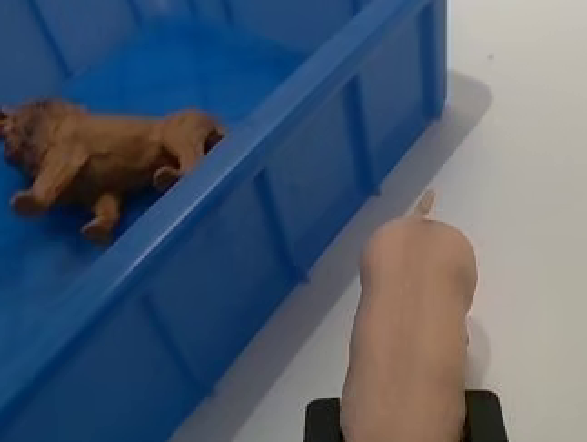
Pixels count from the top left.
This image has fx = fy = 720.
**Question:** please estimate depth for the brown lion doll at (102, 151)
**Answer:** 10.3 inches

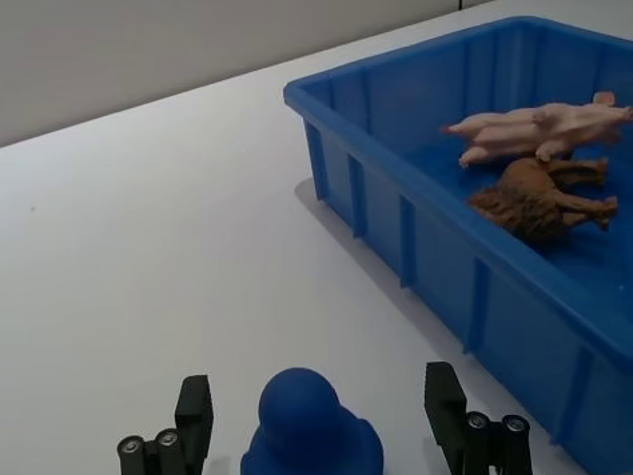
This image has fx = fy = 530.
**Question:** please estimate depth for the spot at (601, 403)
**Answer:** 6.3 inches

